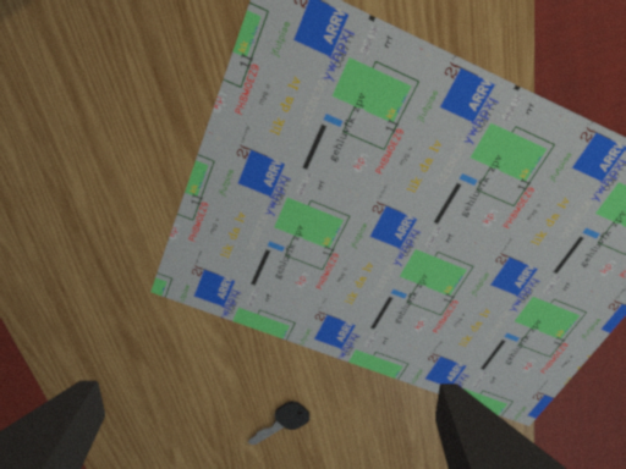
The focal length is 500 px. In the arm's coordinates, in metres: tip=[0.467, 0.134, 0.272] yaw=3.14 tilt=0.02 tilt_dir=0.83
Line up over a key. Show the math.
Key: pixel (284, 419)
Where the gripper would land: (299, 161)
Offset right in the picture ≈ -0.013 m
Offset up in the picture ≈ -0.202 m
Picture right, in the arm's axes = (cos(yaw), sin(yaw)) = (cos(3.14), sin(3.14)) = (-1.000, 0.002)
Picture up, in the arm's axes = (-sin(yaw), cos(yaw)) = (-0.002, -1.000)
Move = offset right * picture right + offset up * picture up = -0.013 * (-1.000, 0.002) + (-0.202) * (-0.002, -1.000) = (0.013, 0.202) m
New position = tip + move = (0.467, 0.134) + (0.013, 0.202) = (0.480, 0.336) m
Distance to move = sqrt(0.013^2 + 0.202^2) = 0.202 m
Lined up already (within 0.02 m)? 0.202 >= 0.02, so no
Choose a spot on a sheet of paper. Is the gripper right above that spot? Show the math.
Sheet of paper: pixel (401, 210)
Where the gripper would land: (299, 161)
Offset right in the picture ≈ 0.061 m
Offset up in the picture ≈ -0.030 m
Picture right, in the arm's axes = (cos(yaw), sin(yaw)) = (cos(3.14), sin(3.14)) = (-1.000, 0.002)
Picture up, in the arm's axes = (-sin(yaw), cos(yaw)) = (-0.002, -1.000)
Move = offset right * picture right + offset up * picture up = 0.061 * (-1.000, 0.002) + (-0.030) * (-0.002, -1.000) = (-0.061, 0.030) m
New position = tip + move = (0.467, 0.134) + (-0.061, 0.030) = (0.406, 0.164) m
Distance to move = sqrt((-0.061)^2 + 0.030^2) = 0.068 m
Lined up (within 0.02 m)? 0.068 >= 0.02, so no
